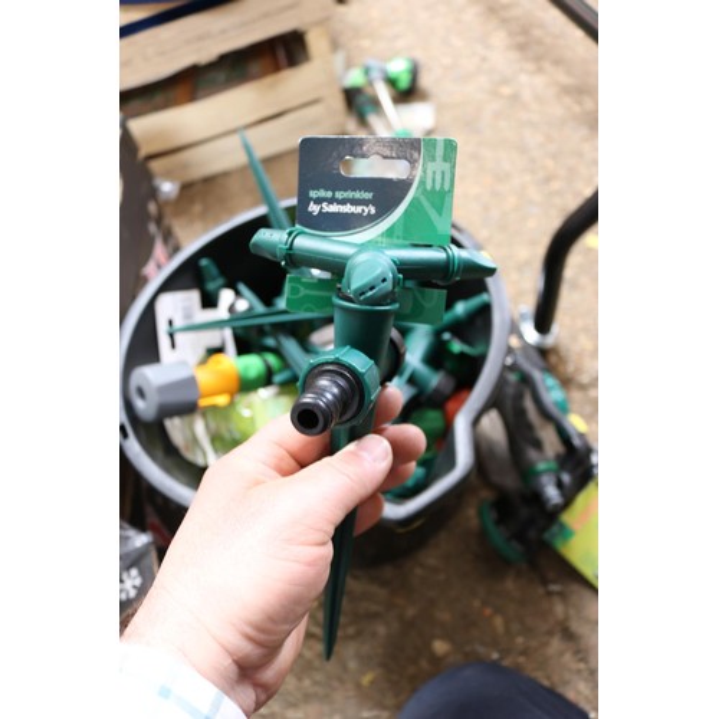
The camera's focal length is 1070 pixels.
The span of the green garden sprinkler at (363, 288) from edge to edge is 150 mm.
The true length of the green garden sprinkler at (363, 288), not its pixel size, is 322 mm.
